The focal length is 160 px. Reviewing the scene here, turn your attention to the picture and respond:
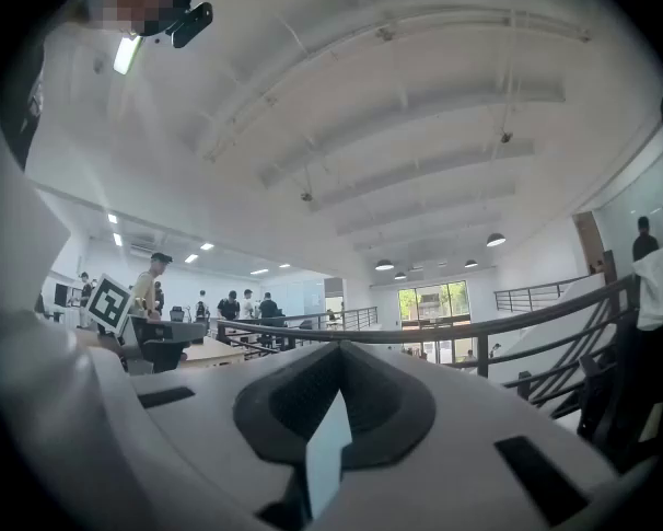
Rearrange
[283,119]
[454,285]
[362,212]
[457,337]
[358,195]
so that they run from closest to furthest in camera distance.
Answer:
[457,337], [283,119], [358,195], [362,212], [454,285]

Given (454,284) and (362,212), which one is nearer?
(362,212)

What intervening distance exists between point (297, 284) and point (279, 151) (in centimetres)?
510.5

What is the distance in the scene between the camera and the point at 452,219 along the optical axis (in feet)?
14.571

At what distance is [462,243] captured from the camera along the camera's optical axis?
5.427 meters

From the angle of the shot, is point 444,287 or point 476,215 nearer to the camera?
point 476,215

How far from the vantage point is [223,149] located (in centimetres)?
201.5

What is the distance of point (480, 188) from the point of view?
317.2cm

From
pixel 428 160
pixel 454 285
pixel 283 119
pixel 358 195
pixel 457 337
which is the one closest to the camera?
pixel 457 337

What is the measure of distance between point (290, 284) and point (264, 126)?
570.8 cm

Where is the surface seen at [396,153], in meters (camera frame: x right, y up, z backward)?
(1.227, 2.136, -2.649)

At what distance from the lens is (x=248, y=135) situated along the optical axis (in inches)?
79.99

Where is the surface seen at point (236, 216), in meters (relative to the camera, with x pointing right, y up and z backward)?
(-1.688, 0.866, -2.663)

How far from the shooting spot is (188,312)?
204.79 inches

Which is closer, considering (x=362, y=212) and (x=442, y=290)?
(x=362, y=212)

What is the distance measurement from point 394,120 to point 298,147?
5.260 feet

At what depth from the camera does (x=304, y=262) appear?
4155 millimetres

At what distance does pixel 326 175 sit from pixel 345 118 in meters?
1.318

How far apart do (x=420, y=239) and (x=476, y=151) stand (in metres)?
3.454

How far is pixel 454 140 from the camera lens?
2.149m

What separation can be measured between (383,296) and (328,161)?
6398 mm

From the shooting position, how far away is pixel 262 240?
3.122 m

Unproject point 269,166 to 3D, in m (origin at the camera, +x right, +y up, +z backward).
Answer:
(-1.192, 1.864, -2.771)
